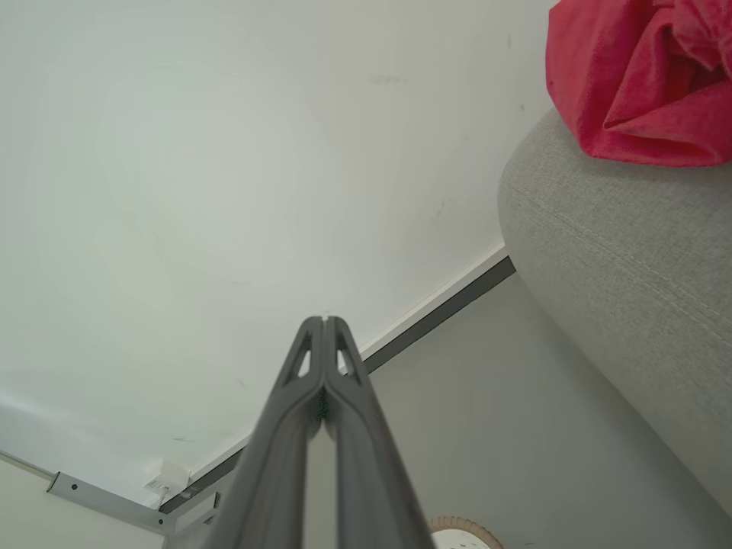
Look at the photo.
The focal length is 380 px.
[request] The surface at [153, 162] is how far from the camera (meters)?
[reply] 0.568
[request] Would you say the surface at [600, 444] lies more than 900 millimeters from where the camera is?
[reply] nope
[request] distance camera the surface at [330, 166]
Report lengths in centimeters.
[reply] 61.4
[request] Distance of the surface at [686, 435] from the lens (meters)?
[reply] 0.231
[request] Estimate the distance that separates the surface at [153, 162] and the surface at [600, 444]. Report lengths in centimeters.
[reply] 74.4
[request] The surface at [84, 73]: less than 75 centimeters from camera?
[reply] yep
